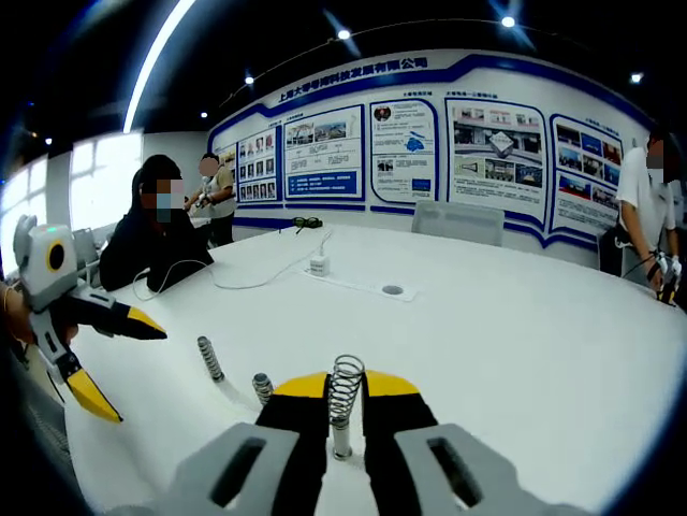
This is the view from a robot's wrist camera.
The surface at (x=424, y=251) closer than the surface at (x=307, y=152)? Reply YES or NO. YES.
What's the distance from my viewpoint to the surface at (x=260, y=214)? In m, please. 3.26 m.
is the camera less than 4 m away from the surface at (x=261, y=190)
Reply YES or NO. YES.
In this image, is the surface at (x=184, y=360) over 0.4 m away from the camera? Reply YES or NO. NO.
Which object lies further away from the lens, the surface at (x=359, y=91) or the surface at (x=446, y=106)? The surface at (x=359, y=91).
Taking depth into account, what's the distance between the surface at (x=359, y=91) and the surface at (x=184, y=360)? In m, please. 2.62 m.
Length of the straight line joining the surface at (x=446, y=106) and the surface at (x=307, y=152)? In m, please. 1.67 m.
